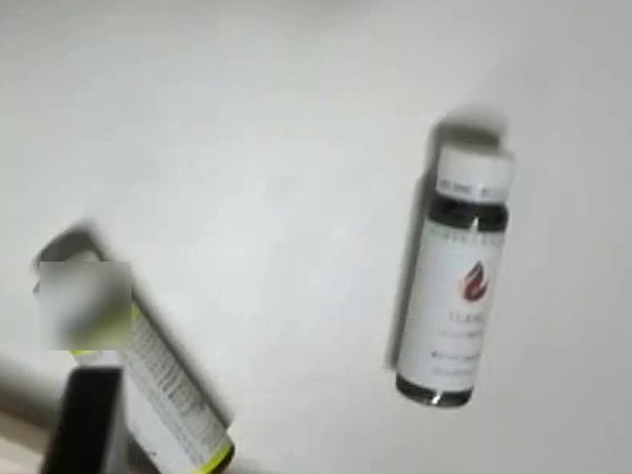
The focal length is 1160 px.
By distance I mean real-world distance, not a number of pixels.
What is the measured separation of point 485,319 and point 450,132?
57mm

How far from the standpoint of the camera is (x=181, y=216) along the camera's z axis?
34.9cm

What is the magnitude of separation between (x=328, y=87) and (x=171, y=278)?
74mm

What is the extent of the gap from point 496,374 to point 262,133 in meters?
0.110

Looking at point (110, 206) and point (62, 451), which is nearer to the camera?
point (62, 451)

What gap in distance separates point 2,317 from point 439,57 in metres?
0.153

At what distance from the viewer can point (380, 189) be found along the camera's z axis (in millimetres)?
357

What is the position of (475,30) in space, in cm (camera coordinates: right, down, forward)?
(4.6, -6.0, 34.8)

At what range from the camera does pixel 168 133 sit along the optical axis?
34.2 centimetres

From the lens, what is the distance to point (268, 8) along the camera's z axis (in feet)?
1.106

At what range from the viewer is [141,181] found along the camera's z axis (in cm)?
34.5

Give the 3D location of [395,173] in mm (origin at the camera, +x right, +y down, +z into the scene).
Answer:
(23, -19, 356)

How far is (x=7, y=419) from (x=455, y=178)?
6.03 inches

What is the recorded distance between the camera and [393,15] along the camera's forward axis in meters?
0.343

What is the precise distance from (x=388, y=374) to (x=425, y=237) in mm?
51

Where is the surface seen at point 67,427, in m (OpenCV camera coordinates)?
(-0.029, 0.022, 0.134)

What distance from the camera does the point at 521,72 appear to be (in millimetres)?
354

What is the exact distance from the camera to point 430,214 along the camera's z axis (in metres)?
0.346

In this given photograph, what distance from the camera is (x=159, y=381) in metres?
0.339

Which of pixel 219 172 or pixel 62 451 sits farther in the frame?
pixel 219 172
